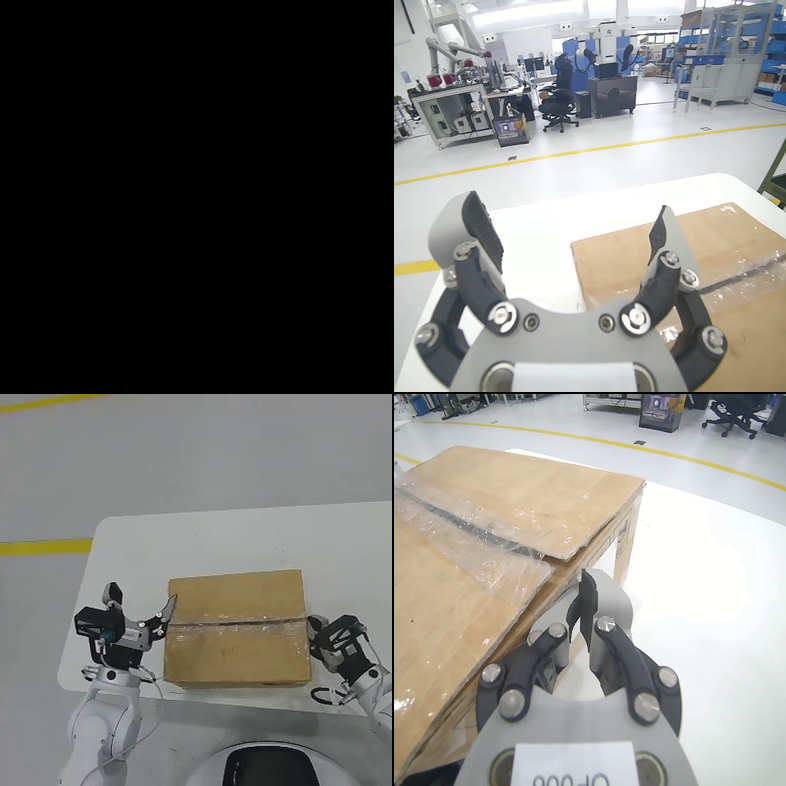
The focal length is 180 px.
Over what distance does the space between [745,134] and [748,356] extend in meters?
3.418

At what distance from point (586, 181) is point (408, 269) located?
1.602 meters

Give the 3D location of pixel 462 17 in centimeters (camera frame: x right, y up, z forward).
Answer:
(-370.8, 525.3, 440.1)

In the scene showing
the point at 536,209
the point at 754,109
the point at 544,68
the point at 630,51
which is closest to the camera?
the point at 536,209

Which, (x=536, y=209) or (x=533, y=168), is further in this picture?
(x=533, y=168)

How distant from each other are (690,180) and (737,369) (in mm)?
617

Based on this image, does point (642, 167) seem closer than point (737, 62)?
Yes

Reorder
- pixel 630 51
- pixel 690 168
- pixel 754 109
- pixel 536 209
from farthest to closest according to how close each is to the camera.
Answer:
pixel 754 109, pixel 630 51, pixel 690 168, pixel 536 209

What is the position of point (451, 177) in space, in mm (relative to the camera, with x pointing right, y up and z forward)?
(-1717, 231, 1999)

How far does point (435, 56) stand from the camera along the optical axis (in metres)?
2.423

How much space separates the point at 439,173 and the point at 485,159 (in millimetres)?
600

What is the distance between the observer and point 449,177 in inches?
78.20

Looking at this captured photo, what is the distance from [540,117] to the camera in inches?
153.69

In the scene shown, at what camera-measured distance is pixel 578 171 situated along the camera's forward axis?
1.974m

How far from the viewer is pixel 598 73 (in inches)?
134.19

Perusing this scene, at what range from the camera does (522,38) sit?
16.046ft

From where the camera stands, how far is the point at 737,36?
3.349 m

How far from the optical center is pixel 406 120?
3440 millimetres

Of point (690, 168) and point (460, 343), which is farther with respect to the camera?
point (690, 168)

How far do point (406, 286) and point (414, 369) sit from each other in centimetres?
114.9

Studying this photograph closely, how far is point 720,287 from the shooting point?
0.218 m

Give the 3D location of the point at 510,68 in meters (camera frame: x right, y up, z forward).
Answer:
(-2.358, 3.812, 4.934)

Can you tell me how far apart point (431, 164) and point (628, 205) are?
3.030m
